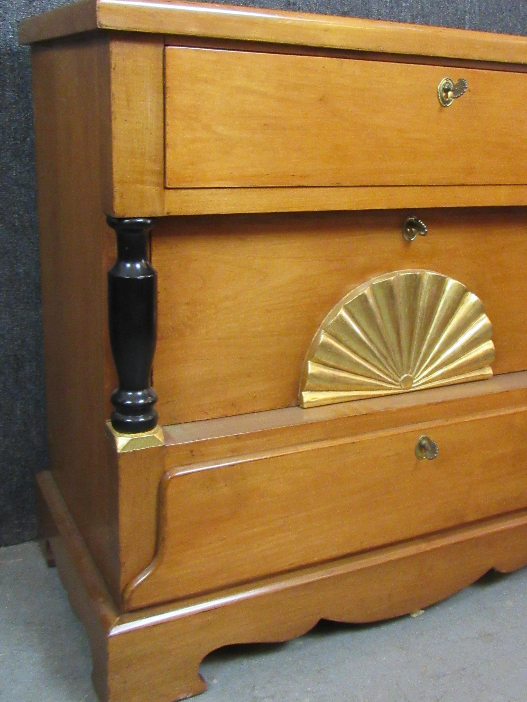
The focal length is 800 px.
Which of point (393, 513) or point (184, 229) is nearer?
point (184, 229)

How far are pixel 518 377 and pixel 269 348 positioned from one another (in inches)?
18.9

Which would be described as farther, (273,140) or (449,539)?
(449,539)

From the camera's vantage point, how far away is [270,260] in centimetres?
109

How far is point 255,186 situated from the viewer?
3.25 feet

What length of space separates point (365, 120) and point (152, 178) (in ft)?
0.98

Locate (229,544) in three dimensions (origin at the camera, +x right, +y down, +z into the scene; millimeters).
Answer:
(-45, 262, 1111)

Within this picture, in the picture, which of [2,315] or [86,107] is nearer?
[86,107]

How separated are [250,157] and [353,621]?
71 cm

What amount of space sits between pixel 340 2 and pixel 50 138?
2.24ft

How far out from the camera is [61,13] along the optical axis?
1.00 meters

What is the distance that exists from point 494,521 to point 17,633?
0.78m

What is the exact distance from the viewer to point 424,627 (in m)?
1.29

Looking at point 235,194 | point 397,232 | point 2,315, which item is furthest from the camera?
point 2,315

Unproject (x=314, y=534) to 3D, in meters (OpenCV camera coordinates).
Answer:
(0.07, 0.26, 1.17)

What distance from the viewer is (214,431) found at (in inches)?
42.6

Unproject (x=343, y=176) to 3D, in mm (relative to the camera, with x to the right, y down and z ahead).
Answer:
(106, -230, 1045)

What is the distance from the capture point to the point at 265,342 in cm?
112

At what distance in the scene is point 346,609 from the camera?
1223mm

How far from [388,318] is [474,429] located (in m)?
0.24

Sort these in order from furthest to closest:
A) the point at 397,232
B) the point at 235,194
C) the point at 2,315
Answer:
the point at 2,315 → the point at 397,232 → the point at 235,194

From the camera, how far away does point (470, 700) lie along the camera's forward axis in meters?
1.13

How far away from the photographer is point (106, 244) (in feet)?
3.31
